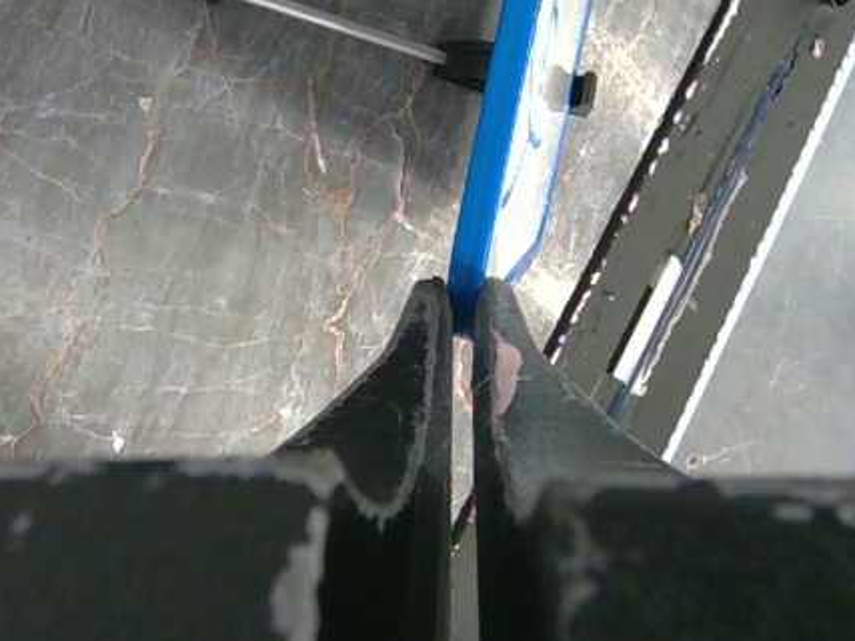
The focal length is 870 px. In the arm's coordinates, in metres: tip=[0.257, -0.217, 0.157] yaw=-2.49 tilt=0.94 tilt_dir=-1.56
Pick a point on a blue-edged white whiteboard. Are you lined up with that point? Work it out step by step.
Blue-edged white whiteboard: pixel (541, 17)
Going straight down, the gripper lands at: (158, 186)
Error right in the picture ~ 0.009 m
Error up in the picture ~ 0.048 m
Picture right, in the arm's axes = (cos(yaw), sin(yaw)) = (cos(-2.49), sin(-2.49)) = (-0.795, -0.606)
Picture up, in the arm's axes = (-sin(yaw), cos(yaw)) = (0.606, -0.795)
Move = error right * picture right + error up * picture up = 0.009 * (-0.795, -0.606) + 0.048 * (0.606, -0.795) = (0.022, -0.044) m
Goal = tip + move = (0.257, -0.217) + (0.022, -0.044) = (0.279, -0.261) m
Distance to move = sqrt(0.022**2 + (-0.044)**2) = 0.049 m
Lined up (within 0.02 m)? 0.049 >= 0.02, so no
